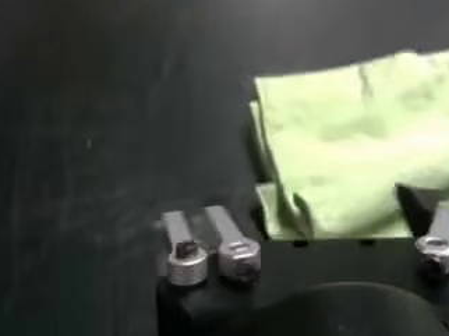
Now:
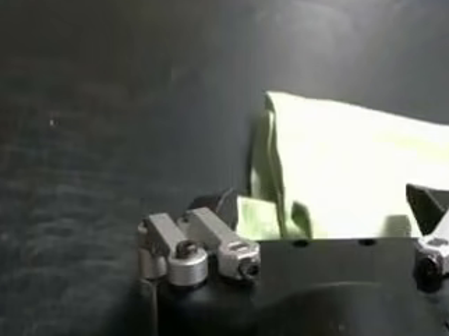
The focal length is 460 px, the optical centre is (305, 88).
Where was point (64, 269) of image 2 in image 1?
[148, 251]
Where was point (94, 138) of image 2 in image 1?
[125, 147]
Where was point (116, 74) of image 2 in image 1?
[119, 85]
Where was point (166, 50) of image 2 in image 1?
[151, 47]
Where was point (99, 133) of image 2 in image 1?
[128, 141]
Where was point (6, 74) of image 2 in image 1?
[33, 116]
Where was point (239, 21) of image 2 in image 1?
out of view
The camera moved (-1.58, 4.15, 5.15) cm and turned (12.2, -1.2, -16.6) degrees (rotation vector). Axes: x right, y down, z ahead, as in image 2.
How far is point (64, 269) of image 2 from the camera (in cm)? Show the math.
Match in image 1: (148, 251)
Lens distortion: small
With the camera's turn undone = (148, 251) rotated by (-12.2, 1.2, 16.6) degrees = (86, 311)
Disparity in y = 311 - 269 = 42 px
Pixels from centre = 311 - 88 = 223 px
Depth = (focal length * move down - pixels from centre * move ahead) / disparity = (460 * 4.15 - 223 * 5.15) / 42 = (1909 - 1148.45) / 42 = 760.55 / 42 = 18.1 cm
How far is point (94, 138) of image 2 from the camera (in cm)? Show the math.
Match in image 1: (125, 147)
Lens distortion: small
With the camera's turn undone = (125, 147) rotated by (-12.2, 1.2, 16.6) degrees = (105, 193)
Disparity in y = 193 - 138 = 55 px
Pixels from centre = 193 - 88 = 105 px
Depth = (focal length * move down - pixels from centre * move ahead) / disparity = (460 * 4.15 - 105 * 5.15) / 55 = (1909 - 540.75) / 55 = 1368.25 / 55 = 24.9 cm
